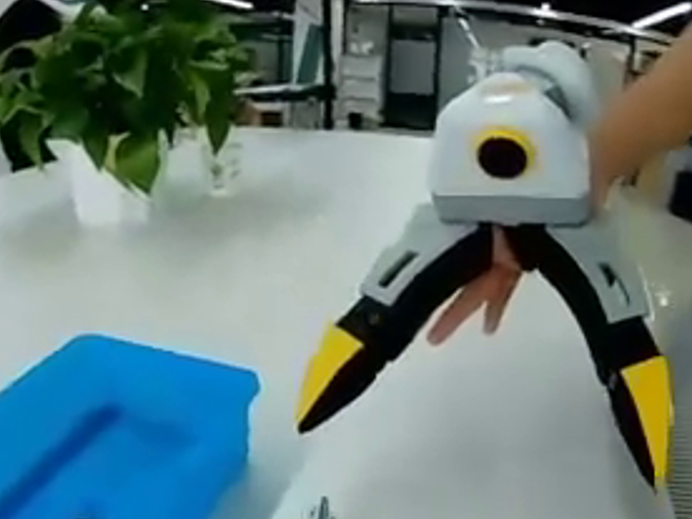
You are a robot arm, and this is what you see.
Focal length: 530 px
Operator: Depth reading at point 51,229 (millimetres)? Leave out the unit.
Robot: 656
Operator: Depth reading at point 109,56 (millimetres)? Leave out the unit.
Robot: 525
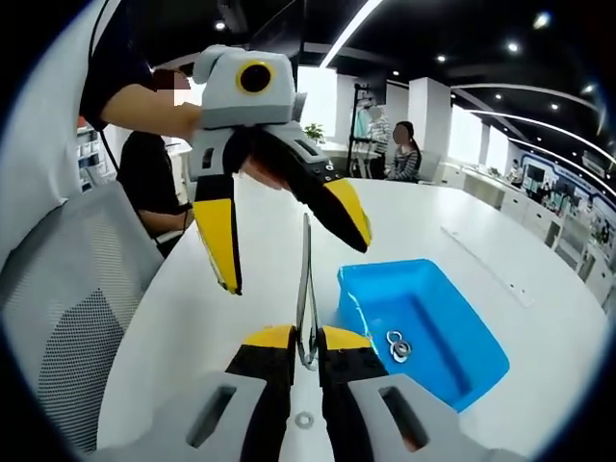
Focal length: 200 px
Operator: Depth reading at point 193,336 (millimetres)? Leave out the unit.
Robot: 163
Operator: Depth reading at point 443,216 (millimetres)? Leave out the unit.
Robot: 493
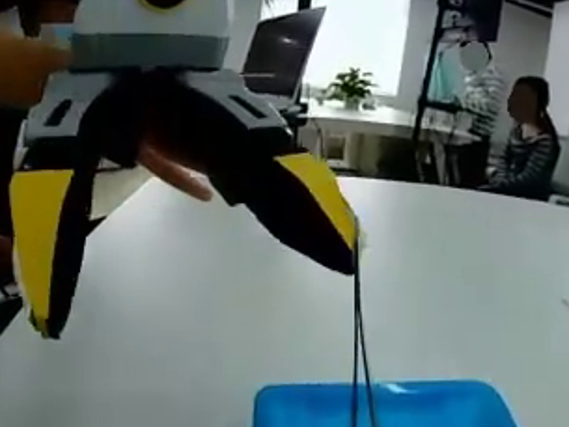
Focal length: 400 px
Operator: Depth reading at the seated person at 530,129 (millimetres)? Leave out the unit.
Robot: 1787
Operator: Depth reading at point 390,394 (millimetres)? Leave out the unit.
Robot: 167
